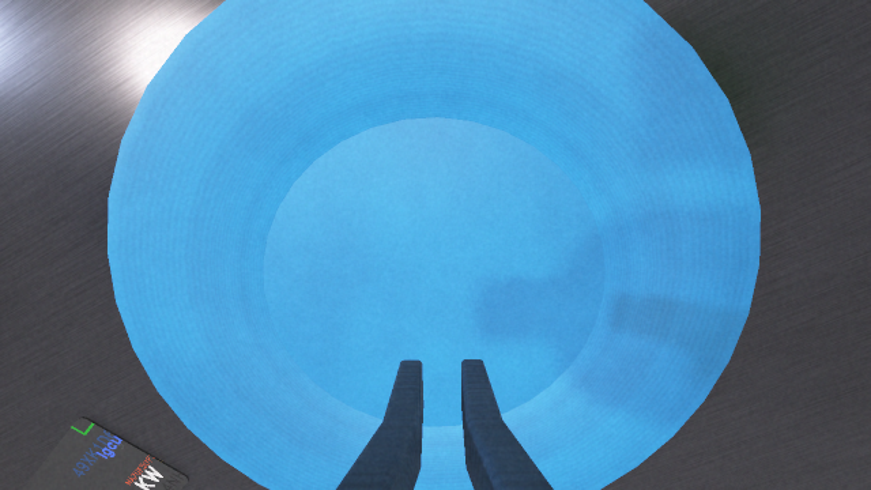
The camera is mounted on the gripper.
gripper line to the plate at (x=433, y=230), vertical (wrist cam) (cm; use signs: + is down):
-2.1
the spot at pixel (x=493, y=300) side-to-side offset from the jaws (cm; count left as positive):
-2.0
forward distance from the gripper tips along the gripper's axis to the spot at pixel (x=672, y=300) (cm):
5.0
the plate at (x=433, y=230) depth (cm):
15.1
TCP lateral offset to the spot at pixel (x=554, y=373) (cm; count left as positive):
-4.6
